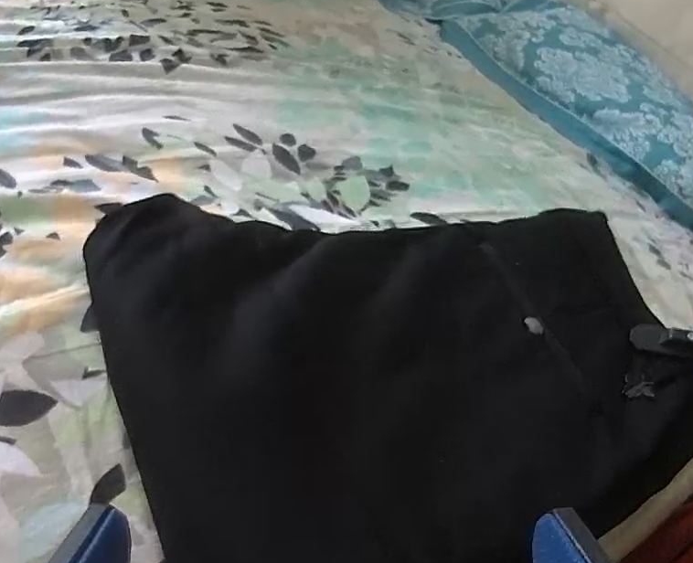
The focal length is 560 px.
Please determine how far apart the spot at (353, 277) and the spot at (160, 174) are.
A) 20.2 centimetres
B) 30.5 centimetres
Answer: A
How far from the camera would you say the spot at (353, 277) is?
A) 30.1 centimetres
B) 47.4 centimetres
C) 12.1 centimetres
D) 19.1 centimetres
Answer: A
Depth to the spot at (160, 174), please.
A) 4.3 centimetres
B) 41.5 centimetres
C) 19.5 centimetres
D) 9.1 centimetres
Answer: B
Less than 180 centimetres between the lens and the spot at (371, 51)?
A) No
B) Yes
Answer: B
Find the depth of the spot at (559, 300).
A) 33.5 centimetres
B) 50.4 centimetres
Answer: A
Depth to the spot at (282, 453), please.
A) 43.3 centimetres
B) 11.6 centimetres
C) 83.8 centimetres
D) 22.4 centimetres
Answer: D
